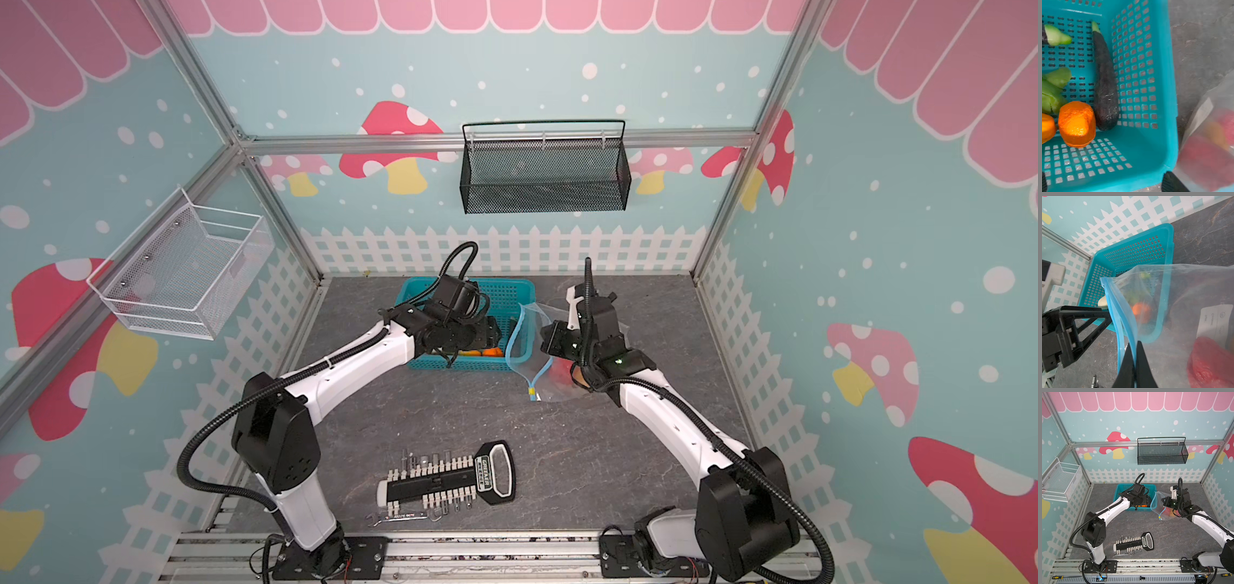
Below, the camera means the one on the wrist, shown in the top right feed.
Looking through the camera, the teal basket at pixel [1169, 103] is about 19 cm away.
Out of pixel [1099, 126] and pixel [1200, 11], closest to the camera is pixel [1099, 126].
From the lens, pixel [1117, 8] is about 24 cm away.
